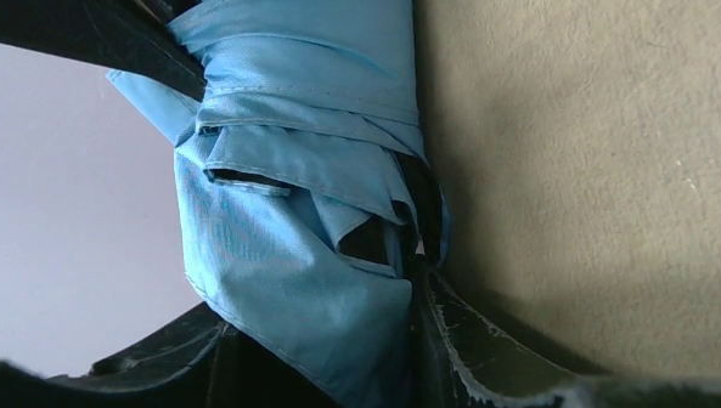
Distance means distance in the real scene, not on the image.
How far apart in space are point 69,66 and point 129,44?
56.3 cm

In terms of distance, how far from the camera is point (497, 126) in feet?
0.356

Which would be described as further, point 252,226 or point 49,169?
point 49,169

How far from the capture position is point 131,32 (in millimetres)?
111

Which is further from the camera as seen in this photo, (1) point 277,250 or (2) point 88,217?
(2) point 88,217

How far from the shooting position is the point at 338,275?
10.1cm

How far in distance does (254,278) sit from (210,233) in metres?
0.013

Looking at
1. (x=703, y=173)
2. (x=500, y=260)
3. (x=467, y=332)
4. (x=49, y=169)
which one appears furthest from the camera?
(x=49, y=169)

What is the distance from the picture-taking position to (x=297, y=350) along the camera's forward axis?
8.2cm

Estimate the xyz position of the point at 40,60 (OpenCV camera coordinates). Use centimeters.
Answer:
(-35.5, -16.0, 58.0)

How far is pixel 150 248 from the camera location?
57.8 centimetres

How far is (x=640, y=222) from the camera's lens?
0.260 feet

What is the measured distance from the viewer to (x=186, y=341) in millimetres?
92

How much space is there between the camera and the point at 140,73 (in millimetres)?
120

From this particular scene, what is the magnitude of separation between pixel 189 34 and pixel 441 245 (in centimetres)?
7.8

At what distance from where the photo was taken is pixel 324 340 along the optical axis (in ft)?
0.300

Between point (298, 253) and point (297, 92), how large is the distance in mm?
33

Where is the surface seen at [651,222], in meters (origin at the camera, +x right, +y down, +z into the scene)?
(0.044, 0.003, 0.077)

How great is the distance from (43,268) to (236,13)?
53.5 centimetres

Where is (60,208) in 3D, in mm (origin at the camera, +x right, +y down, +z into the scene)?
(-316, 4, 559)

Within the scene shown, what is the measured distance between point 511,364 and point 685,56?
1.91 inches

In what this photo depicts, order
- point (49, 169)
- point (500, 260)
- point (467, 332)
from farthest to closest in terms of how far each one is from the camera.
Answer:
point (49, 169), point (500, 260), point (467, 332)

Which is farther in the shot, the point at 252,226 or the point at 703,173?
the point at 252,226
